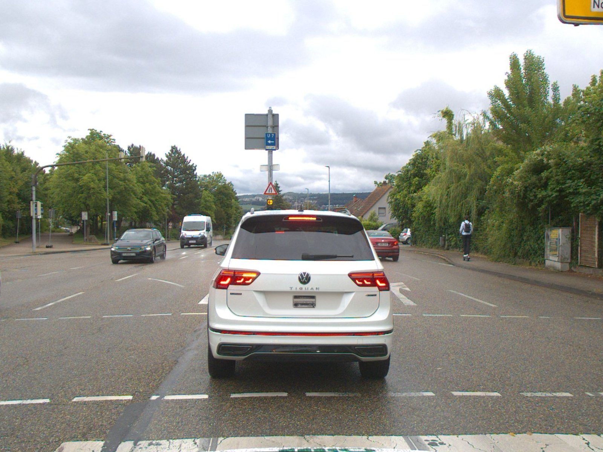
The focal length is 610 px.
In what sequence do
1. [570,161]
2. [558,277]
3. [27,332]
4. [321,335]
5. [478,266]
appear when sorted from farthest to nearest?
[478,266]
[570,161]
[558,277]
[27,332]
[321,335]

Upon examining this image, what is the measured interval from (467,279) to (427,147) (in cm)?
2349

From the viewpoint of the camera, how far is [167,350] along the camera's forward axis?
24.7 feet

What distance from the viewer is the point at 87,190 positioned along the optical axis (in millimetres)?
58021

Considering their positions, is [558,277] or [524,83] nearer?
[558,277]

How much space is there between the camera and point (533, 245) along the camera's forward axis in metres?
23.3

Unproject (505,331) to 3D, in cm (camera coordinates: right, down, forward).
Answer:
(306, 150, 917)

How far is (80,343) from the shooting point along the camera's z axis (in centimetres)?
814

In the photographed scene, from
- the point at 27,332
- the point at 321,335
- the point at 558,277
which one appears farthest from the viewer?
the point at 558,277

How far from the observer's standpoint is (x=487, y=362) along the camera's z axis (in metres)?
7.06

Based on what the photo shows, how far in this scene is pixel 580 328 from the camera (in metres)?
9.58

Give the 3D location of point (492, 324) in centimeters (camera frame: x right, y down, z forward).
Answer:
(309, 152, 992)

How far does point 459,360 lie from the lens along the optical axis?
712cm

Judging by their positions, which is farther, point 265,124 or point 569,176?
point 265,124

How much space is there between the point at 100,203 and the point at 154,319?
52.0m

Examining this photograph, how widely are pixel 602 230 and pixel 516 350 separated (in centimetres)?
1349

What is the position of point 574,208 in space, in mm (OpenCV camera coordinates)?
(8724, -550, 19542)

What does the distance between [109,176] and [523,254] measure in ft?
150

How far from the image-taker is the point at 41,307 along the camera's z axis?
12.0m

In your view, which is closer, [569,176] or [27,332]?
[27,332]

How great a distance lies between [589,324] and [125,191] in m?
59.5

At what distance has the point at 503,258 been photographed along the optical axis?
27982mm

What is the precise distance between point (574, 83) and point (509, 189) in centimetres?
471
